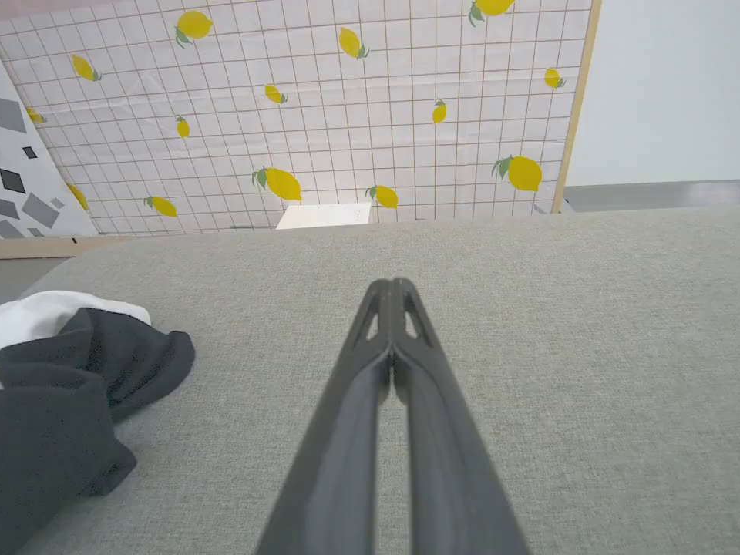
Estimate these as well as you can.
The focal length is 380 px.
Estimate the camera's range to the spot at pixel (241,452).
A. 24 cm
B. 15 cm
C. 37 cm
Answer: A. 24 cm
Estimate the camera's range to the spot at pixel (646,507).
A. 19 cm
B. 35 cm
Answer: A. 19 cm
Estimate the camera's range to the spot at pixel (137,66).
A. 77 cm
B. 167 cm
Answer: A. 77 cm
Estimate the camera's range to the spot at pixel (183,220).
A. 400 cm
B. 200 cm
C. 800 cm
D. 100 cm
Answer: D. 100 cm
